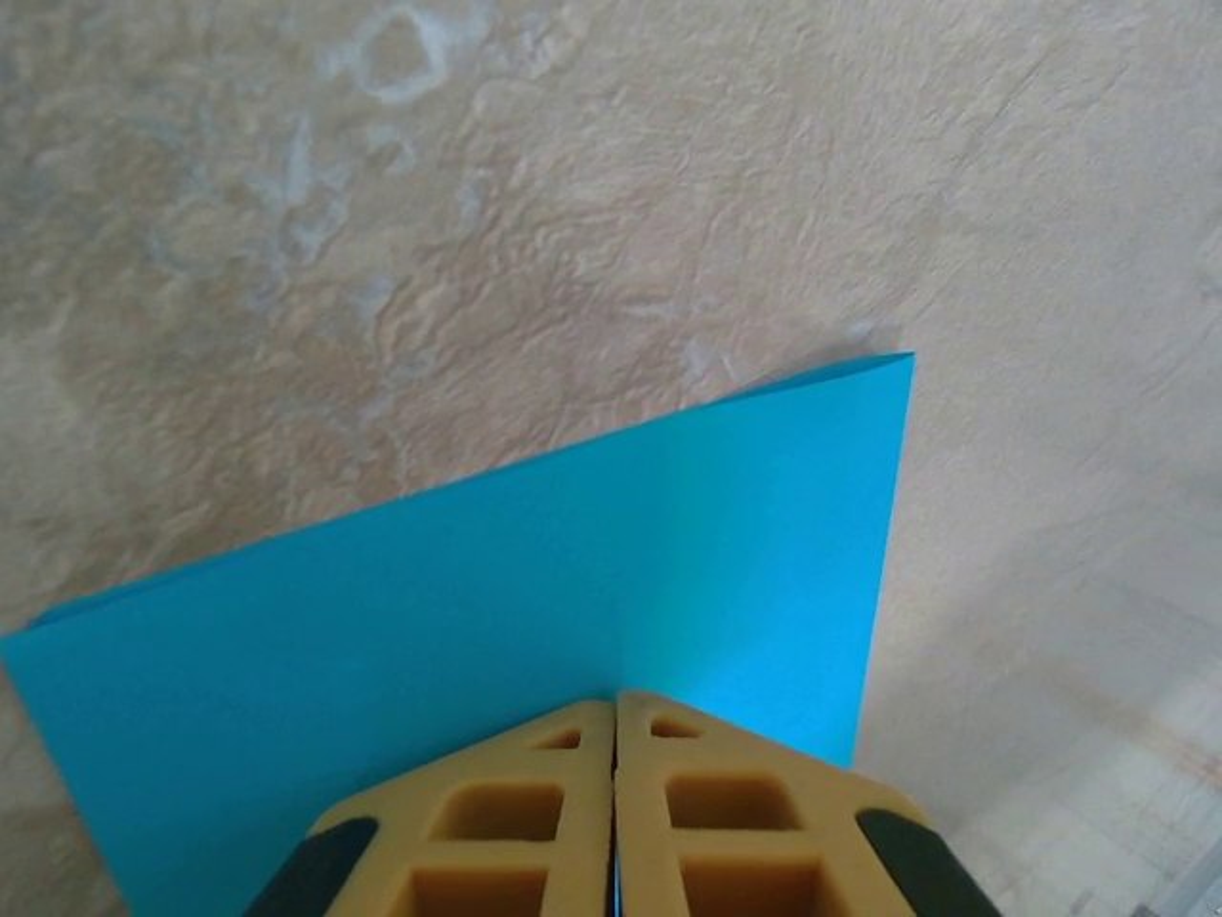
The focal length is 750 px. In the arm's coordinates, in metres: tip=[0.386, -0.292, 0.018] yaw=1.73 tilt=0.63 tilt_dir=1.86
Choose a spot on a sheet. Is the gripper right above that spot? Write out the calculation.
Sheet: pixel (575, 575)
Going straight down, the gripper lands at: (609, 725)
Error right in the picture ≈ -0.005 m
Error up in the picture ≈ 0.024 m
Picture right, in the arm's axes = (cos(yaw), sin(yaw)) = (cos(1.73), sin(1.73)) = (-0.159, 0.987)
Picture up, in the arm's axes = (-sin(yaw), cos(yaw)) = (-0.987, -0.159)
Move = error right × picture right + error up × picture up = -0.005 × (-0.159, 0.987) + 0.024 × (-0.987, -0.159) = (-0.023, -0.009) m
New position = tip + move = (0.386, -0.292) + (-0.023, -0.009) = (0.363, -0.301) m
Distance to move = √((-0.023)² + (-0.009)²) = 0.025 m
Lined up (within 0.02 m)? 0.025 ≥ 0.02, so no
